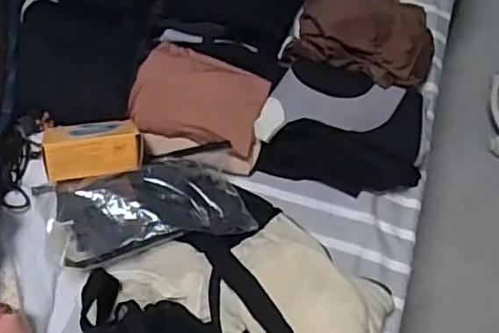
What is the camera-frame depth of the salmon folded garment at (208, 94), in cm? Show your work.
Opposite edges: (135, 79), (258, 116)
Physical size parallel to the image plane ≈ 16.5 cm
Size in pixels = √((258 − 135)² + (116 − 79)²) = 128 px
Focal length ≈ 580 px
Distance from the camera = focal length × physical size ÷ size in pixels = 580 × 16.5 ÷ 128 = 74.8 cm
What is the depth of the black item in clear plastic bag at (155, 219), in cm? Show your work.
Opposite edges: (65, 263), (256, 220)
Physical size parallel to the image plane ≈ 23.5 cm
Size in pixels = √((256 − 65)² + (263 − 220)²) = 196 px
Distance from the camera = focal length × physical size ÷ size in pixels = 580 × 23.5 ÷ 196 = 69.5 cm
